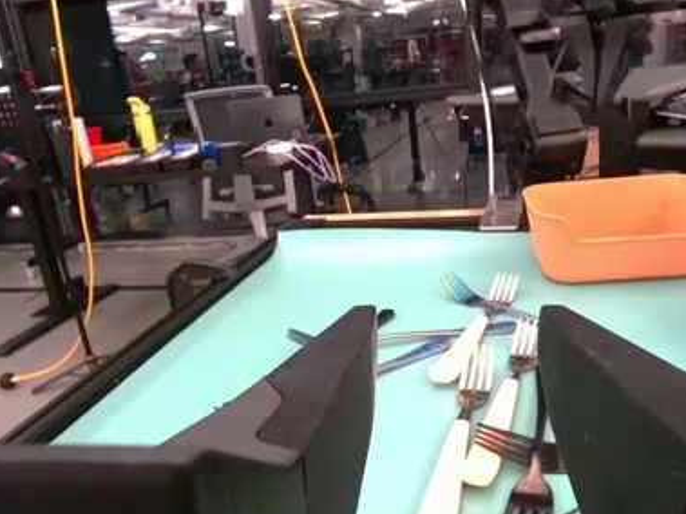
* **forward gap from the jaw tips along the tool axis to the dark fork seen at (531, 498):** 0.157 meters
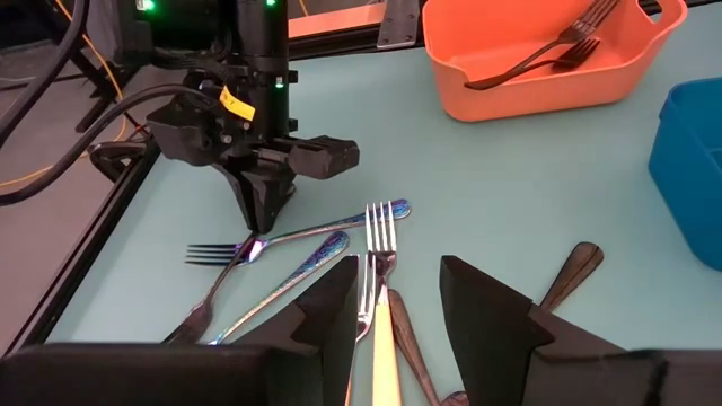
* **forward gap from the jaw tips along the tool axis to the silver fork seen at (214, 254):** 0.212 meters
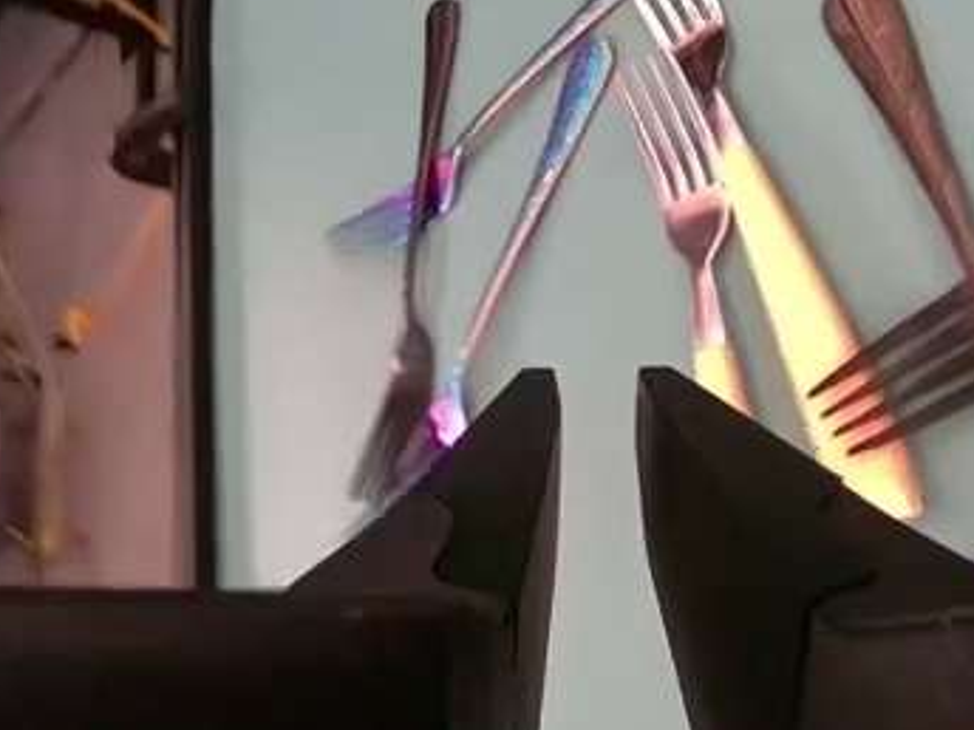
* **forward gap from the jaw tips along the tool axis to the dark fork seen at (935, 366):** 0.097 meters
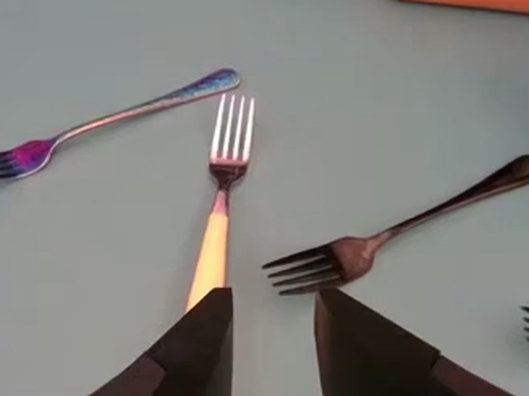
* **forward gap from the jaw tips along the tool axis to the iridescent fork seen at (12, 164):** 0.205 meters
